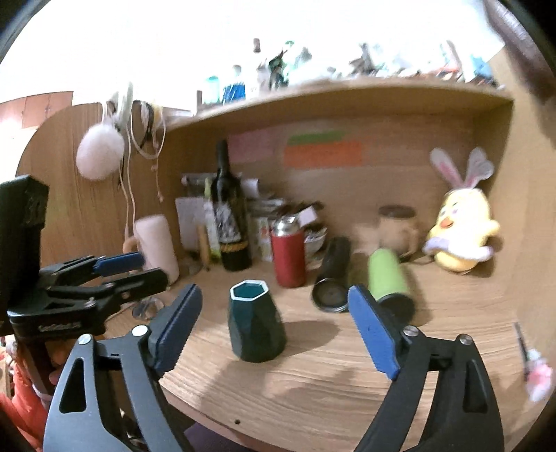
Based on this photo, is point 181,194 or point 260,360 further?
point 181,194

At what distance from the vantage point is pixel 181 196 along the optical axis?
0.55m

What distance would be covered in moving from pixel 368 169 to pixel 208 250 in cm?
45.4

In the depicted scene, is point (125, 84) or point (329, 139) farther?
point (329, 139)

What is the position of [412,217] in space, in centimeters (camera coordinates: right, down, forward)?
(29.7, -2.6, 39.0)

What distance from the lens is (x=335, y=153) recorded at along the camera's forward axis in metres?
0.50

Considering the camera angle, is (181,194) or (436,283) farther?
(181,194)

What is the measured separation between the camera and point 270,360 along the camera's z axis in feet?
0.76

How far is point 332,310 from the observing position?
0.31 m

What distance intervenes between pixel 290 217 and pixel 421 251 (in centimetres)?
36.5

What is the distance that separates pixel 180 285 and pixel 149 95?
0.49 m

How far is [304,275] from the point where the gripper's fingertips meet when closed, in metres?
0.28

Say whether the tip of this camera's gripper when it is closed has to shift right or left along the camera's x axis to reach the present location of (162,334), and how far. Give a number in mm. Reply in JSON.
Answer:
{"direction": "left", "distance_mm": 46}

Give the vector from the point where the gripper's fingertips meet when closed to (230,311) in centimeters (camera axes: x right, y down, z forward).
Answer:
(-5.2, 5.7, 10.1)

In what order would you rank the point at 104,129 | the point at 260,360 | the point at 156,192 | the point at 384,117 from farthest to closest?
the point at 156,192 > the point at 384,117 > the point at 104,129 > the point at 260,360

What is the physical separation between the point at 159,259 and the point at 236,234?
0.18 m

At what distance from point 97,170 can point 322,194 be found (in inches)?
20.97

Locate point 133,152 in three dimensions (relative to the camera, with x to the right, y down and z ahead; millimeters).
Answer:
(-326, -180, 395)

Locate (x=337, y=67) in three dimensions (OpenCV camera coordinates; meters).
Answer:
(0.165, -0.424, 0.422)

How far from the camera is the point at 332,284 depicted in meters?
0.31

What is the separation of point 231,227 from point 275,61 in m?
0.42

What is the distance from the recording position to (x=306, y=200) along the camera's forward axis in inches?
22.55

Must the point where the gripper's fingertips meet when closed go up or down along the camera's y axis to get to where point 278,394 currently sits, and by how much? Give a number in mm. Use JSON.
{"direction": "down", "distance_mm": 140}

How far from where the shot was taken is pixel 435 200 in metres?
0.42

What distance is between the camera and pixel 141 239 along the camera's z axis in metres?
0.38

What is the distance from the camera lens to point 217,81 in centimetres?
45.2

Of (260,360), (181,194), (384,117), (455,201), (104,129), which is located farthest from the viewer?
(181,194)
